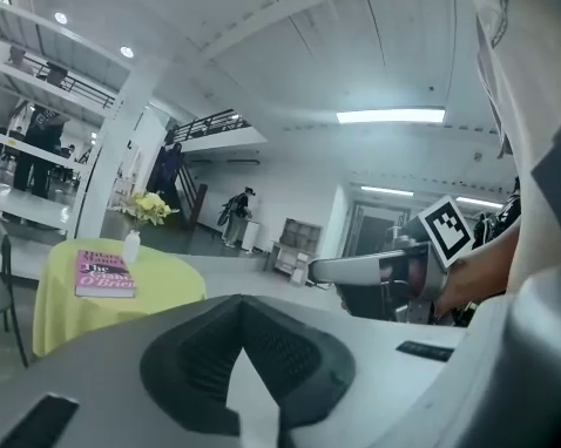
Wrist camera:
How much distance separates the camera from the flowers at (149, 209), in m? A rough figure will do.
~0.58 m
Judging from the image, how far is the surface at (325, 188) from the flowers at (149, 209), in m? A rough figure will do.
~3.75 m
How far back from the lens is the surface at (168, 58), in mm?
~1171 mm
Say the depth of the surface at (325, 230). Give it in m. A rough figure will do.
~3.77 m
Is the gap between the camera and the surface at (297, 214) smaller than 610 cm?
yes
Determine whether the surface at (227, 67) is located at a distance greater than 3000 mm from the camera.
no
